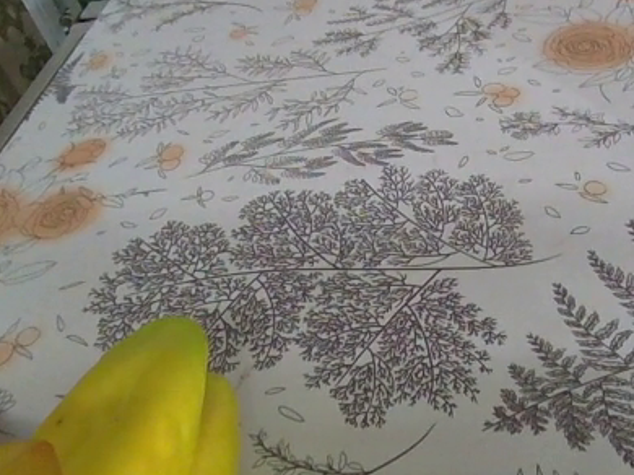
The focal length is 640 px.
I want the depth gap: how far behind the surface at [319, 366] is the surface at [392, 30], in inches? Answer in JSON. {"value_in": 4.9}
I want the depth gap: how far behind the rounded yellow banana toy at [147, 462] is the surface at [2, 374], in inches? Answer in JSON. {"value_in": 3.4}
I want the depth gap: how far behind the surface at [447, 370] is the surface at [625, 132], in inches? Answer in JSON. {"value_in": 2.0}
what is distance of the surface at [535, 116] to the camera
Answer in inches. Answer in JSON. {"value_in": 9.9}
Need depth of the surface at [439, 166] from the camera. Answer in inches. Answer in JSON. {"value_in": 9.6}
What's the as-the-crow-flies distance from the surface at [319, 366] to the rounded yellow banana toy at [147, 462], in inches? Answer in JSON. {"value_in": 2.9}
Say how far the surface at [392, 30] is from the surface at [535, 116]. Answer in inches. Answer in JSON. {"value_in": 4.0}
What's the as-the-crow-flies distance from the surface at [439, 166] to the surface at [625, 132], in inches? Answer in JSON. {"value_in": 2.9}
